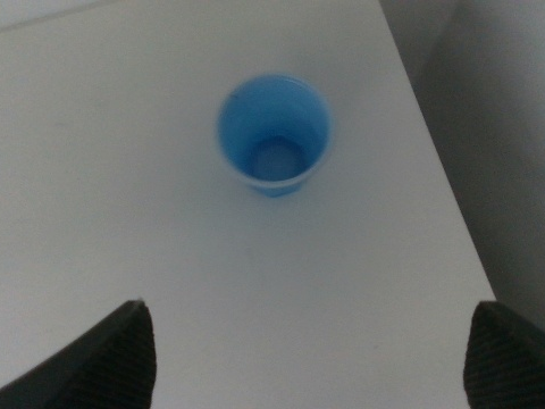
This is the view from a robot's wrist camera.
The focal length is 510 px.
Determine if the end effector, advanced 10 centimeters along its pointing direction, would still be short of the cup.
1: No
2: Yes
2
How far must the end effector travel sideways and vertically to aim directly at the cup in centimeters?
1.2 centimeters left; 0.7 centimeters up
